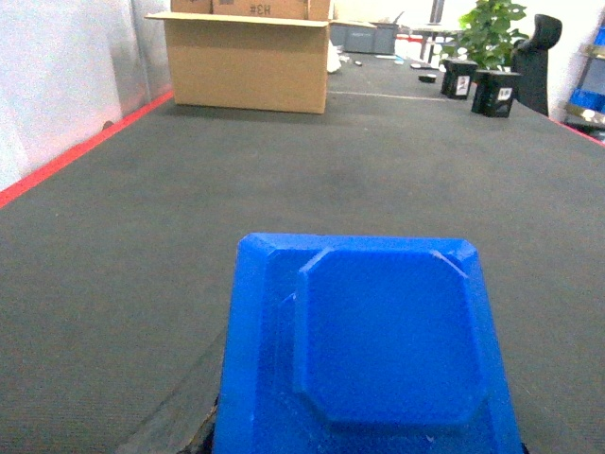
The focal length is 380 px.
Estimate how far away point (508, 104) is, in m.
1.245
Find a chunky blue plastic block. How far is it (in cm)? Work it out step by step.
Position in the image: (378, 351)
Edges: (226, 343), (497, 343)
Apparent size = 497 - 226 = 271 px
Actual size ≈ 4.6 cm
Distance from the camera = focal length · actual size / apparent size = 380 · 4.6 / 271 = 6.5 cm
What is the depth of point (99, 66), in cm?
91.3
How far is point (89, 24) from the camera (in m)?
0.861
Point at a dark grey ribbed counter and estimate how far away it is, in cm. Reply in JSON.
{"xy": [285, 161], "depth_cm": 80.6}
